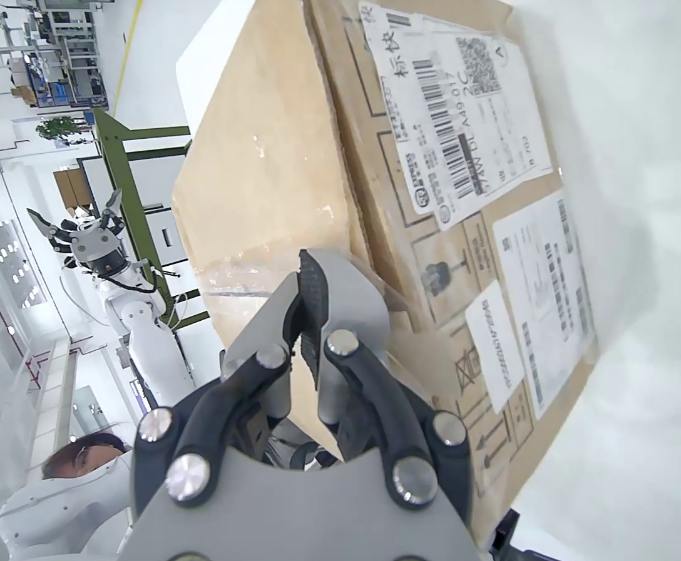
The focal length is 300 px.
quick q: the spot at pixel (38, 363) farther from cam than the spot at pixel (412, 361)? (yes/no) -> yes
How much more remote from the camera is the spot at pixel (37, 267) than the spot at pixel (230, 419)? -> 470.6 centimeters
6 centimeters: is the box at pixel (273, 142) farther than that from the camera? (yes/no) -> yes
distance from the spot at pixel (380, 371) to the box at pixel (273, 142)? -> 10.1 centimeters
Which one is more distant from the lens: the spot at pixel (380, 371) or the spot at pixel (558, 383)? -> the spot at pixel (558, 383)
Distance of the spot at pixel (69, 513) from camera < 20 centimeters? (yes/no) -> no
I'd like to know the distance between the spot at pixel (69, 513) and the spot at pixel (38, 363). -> 727.3 centimeters
